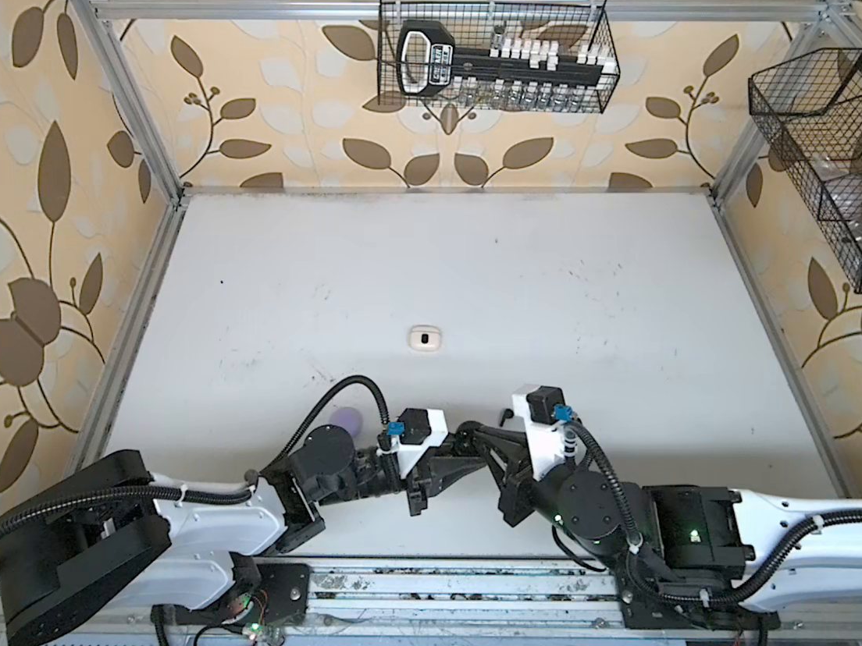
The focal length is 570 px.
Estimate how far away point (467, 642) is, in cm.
72.1
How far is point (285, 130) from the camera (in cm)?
114.9
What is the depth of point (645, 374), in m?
0.962
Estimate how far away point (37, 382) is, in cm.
84.4
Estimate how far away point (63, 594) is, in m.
0.420
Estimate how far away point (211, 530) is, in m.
0.521
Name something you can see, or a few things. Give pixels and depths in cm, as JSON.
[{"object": "black tool with white parts", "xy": [429, 64], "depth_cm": 85.7}]
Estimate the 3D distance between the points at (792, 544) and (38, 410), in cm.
93.9
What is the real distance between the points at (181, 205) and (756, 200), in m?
1.193
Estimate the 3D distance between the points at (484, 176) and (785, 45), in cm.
58.3
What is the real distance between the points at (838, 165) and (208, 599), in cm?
100.6
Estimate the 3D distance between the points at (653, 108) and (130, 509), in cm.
106.3
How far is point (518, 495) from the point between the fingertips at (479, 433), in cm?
11.1
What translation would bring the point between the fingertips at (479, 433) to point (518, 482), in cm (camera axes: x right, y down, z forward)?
2.6, 1.5, -10.8
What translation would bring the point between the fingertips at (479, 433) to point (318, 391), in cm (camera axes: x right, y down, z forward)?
-19.8, -4.3, 2.9
